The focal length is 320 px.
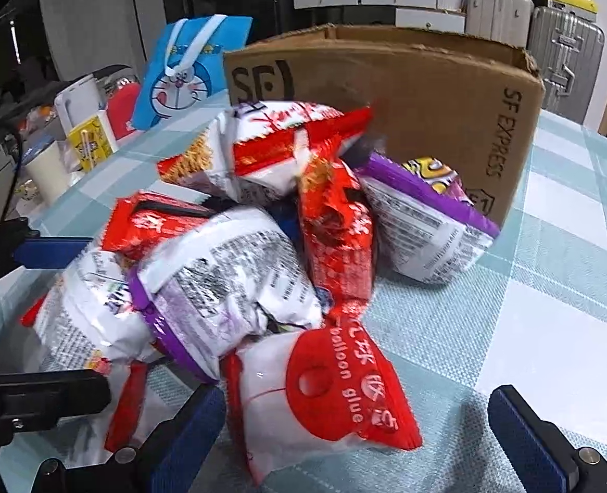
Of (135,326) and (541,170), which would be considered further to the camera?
(541,170)

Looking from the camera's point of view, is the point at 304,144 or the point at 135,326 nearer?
the point at 135,326

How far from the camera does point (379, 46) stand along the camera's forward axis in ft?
0.535

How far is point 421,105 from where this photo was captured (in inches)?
6.58

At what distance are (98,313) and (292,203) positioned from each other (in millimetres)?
112

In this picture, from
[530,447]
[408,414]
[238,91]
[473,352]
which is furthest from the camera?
[238,91]

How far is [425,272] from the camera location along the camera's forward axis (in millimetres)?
155

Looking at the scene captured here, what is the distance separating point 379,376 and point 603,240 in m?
0.237

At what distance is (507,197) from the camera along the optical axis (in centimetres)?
16.9

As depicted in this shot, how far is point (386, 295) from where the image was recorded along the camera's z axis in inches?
6.81

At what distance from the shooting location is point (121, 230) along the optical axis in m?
0.160

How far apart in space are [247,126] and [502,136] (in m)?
0.137

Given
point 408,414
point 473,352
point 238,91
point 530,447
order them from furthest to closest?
point 238,91
point 473,352
point 408,414
point 530,447

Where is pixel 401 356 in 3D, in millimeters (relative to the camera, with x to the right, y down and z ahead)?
(47, 54, 144)

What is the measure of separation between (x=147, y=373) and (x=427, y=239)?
0.165 meters

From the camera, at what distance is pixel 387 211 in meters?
0.133

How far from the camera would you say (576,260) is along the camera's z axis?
0.170 meters

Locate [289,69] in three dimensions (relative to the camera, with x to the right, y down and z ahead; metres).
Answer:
(-0.014, -0.124, 0.199)

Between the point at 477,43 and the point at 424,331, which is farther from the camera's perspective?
the point at 477,43

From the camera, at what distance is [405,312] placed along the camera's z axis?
163 mm

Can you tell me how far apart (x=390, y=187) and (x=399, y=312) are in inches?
2.84

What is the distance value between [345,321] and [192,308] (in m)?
0.066

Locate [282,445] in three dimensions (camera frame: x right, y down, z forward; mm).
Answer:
(-10, 73, 102)
